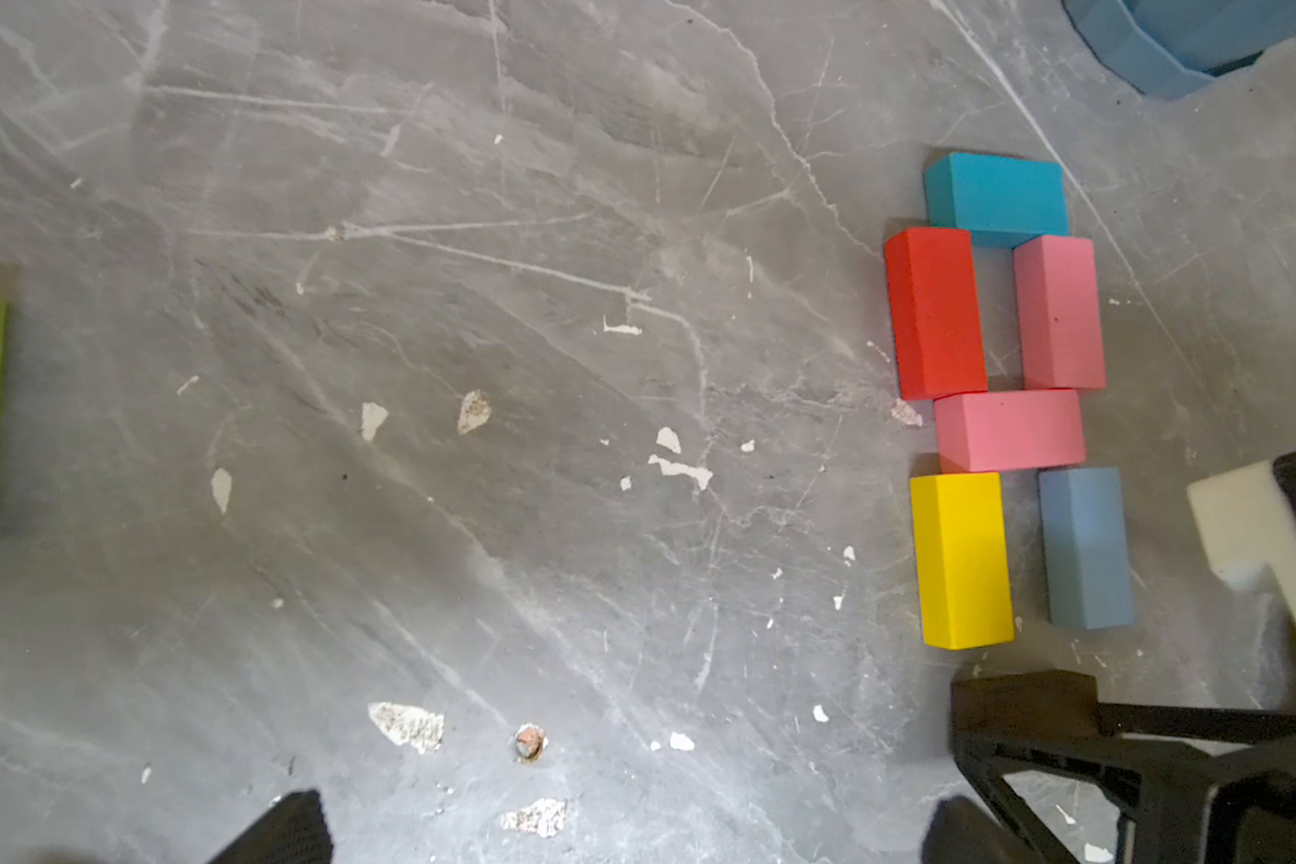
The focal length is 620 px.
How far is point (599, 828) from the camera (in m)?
0.196
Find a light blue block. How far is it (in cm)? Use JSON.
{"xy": [993, 196], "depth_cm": 24.9}
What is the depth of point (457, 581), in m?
0.189
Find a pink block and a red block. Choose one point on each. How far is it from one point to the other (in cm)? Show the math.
Pink block: at (1055, 261), depth ≈ 25.7 cm
Red block: at (932, 288), depth ≈ 23.7 cm
Difference across the image ≈ 6.4 cm
Depth difference = 25.7 - 23.7 = 2.0 cm
Total distance = √(difference across the image² + depth difference²) = √(6.4² + 2.0²) = 6.7 cm
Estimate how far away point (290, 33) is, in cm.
18.7
